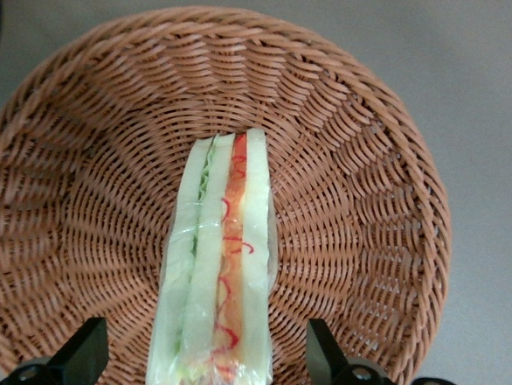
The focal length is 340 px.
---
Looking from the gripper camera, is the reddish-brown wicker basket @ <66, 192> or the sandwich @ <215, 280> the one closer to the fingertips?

the sandwich

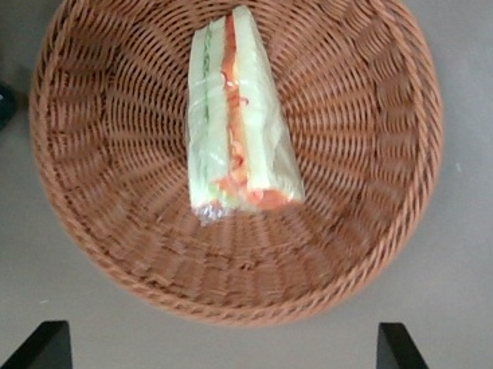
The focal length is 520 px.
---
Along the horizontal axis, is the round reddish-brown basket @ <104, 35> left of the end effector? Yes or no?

yes

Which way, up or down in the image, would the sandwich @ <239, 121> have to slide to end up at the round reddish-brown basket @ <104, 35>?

up

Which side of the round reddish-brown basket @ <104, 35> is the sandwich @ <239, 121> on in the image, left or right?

right

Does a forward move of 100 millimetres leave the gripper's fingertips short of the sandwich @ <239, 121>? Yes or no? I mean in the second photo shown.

yes

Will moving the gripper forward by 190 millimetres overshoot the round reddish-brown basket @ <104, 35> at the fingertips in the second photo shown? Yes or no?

no

